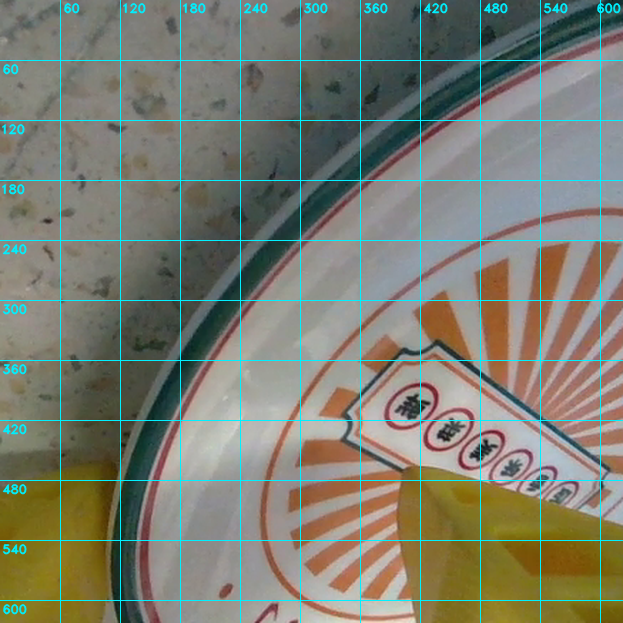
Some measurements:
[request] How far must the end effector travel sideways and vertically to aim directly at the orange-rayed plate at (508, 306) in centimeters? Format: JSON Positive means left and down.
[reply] {"left_cm": -4.3, "down_cm": -2.6}
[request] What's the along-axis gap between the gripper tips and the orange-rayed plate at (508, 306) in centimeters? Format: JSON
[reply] {"answer_cm": 1.8}
